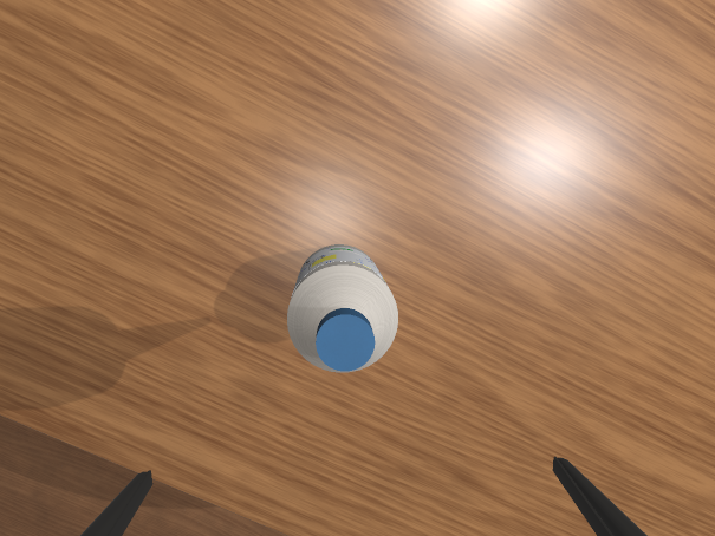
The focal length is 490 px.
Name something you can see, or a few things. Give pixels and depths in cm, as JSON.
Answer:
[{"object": "bottle", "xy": [342, 311], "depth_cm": 25.3}]

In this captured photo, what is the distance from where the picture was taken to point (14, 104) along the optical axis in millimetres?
353

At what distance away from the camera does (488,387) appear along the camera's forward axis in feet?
1.348

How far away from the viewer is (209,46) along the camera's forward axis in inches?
13.93

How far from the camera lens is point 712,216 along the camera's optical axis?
0.397m

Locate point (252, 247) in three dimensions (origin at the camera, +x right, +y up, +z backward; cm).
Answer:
(-8.1, 1.6, -38.0)

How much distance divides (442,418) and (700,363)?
0.222 m

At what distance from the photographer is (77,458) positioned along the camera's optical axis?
1165 mm

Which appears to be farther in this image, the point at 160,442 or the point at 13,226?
the point at 160,442

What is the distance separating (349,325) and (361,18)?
236 mm

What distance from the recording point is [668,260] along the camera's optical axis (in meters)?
0.401

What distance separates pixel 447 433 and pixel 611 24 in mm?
343

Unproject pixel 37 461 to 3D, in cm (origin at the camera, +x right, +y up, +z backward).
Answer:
(-76.2, -46.0, -116.0)

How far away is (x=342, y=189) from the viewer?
37.6cm

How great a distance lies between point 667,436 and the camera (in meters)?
0.428

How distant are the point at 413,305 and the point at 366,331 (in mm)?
152

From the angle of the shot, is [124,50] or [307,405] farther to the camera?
[307,405]
